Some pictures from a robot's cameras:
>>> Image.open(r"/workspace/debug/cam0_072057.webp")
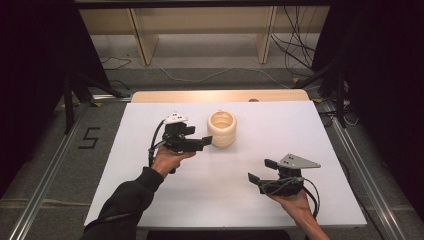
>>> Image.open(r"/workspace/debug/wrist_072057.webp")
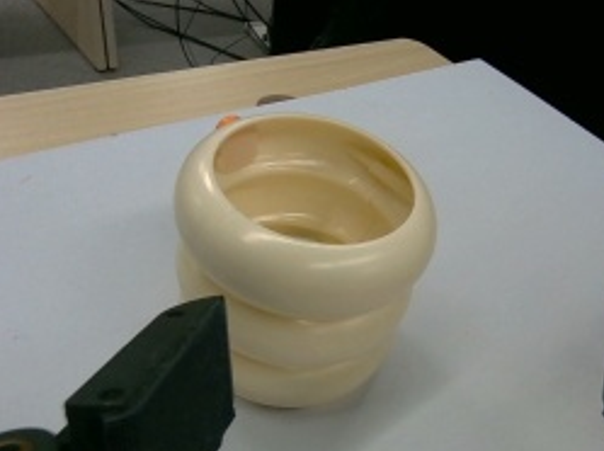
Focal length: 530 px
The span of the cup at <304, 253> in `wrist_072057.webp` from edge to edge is 0.100 m.
